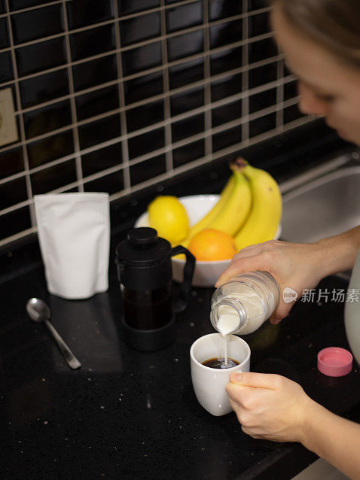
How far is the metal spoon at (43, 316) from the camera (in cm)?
127.8
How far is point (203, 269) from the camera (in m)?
1.34
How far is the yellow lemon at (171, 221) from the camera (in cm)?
139.9
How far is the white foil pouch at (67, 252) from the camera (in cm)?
128.3
